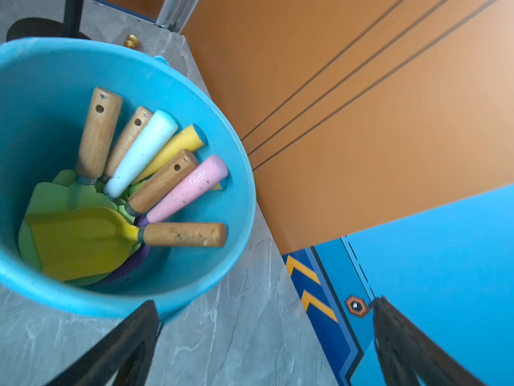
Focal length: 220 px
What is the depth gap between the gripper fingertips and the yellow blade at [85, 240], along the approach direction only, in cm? Approx. 10.9 cm
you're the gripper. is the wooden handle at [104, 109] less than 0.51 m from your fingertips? Yes
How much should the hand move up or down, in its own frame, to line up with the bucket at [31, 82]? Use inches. 3.2 in up
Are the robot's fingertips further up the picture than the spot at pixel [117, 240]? No
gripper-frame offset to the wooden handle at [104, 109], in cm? 15.0 cm to the left; 6.0 cm up; 14.3 cm forward
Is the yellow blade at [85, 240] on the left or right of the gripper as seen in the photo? Left
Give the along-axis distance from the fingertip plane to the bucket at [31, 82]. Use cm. Approx. 10.3 cm
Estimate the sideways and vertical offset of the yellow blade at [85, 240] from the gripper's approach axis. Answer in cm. 18.4 cm to the left; 5.3 cm down
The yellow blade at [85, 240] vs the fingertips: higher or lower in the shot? Higher
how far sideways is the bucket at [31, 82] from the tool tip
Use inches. 6.5 in to the left
